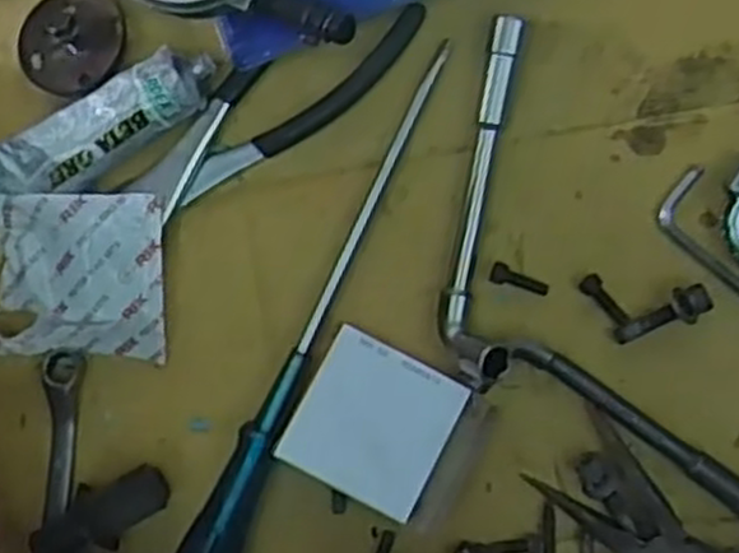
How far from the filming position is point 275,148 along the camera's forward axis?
0.447 metres

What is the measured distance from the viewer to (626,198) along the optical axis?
43.7 cm

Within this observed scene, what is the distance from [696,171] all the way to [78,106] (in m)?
0.275

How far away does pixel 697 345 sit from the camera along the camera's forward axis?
43.4cm

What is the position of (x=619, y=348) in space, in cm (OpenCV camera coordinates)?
(11.1, 3.2, 44.1)

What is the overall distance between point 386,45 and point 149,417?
0.672 ft

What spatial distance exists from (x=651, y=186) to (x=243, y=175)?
0.182m

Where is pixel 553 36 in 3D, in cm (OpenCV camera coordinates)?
(8.1, -10.6, 43.7)

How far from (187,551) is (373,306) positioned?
0.141 m

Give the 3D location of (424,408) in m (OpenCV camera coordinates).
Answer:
(0.024, 0.058, 0.436)

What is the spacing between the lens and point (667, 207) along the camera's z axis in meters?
0.437

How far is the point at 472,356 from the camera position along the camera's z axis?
422mm

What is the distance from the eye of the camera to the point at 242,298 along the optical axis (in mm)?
457

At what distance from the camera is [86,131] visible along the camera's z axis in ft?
1.435

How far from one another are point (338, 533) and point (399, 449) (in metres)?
0.057

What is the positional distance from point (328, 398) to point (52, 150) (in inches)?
6.49

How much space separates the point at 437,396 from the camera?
437mm

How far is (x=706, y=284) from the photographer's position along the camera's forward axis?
43.3 centimetres
